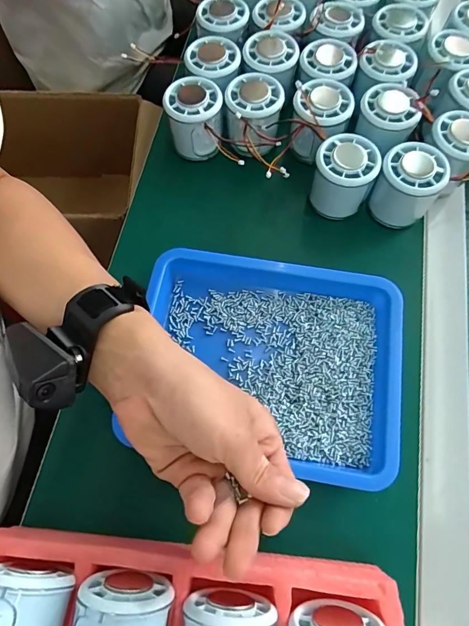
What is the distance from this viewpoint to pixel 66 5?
0.548m

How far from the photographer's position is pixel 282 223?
43.2cm

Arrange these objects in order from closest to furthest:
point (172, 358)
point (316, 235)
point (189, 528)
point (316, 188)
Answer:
point (172, 358) < point (189, 528) < point (316, 188) < point (316, 235)

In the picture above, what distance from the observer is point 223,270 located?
35.6 centimetres

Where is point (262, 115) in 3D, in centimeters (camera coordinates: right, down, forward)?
(2.7, -18.8, 37.6)

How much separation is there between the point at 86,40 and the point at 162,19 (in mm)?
206

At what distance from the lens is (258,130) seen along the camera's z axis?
383mm

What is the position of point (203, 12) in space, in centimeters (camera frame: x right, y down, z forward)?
(-3.4, -32.6, 43.3)

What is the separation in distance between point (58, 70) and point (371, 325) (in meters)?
0.676

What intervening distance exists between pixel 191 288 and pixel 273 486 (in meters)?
0.196

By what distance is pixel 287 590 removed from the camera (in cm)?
24.3

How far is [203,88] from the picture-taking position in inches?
15.27

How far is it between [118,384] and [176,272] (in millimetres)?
146

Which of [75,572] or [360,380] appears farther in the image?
[360,380]

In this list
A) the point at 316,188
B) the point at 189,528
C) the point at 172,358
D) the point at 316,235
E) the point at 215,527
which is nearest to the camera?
the point at 215,527

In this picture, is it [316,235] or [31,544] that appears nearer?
[31,544]

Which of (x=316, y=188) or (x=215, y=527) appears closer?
(x=215, y=527)

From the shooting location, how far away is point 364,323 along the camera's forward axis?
344 mm

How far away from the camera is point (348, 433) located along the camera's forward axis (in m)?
0.309

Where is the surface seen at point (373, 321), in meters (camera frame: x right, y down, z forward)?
(0.123, 0.007, 0.346)

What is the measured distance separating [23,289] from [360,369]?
269 mm

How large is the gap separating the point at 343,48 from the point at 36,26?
0.500 meters

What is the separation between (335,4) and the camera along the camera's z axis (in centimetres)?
42.3
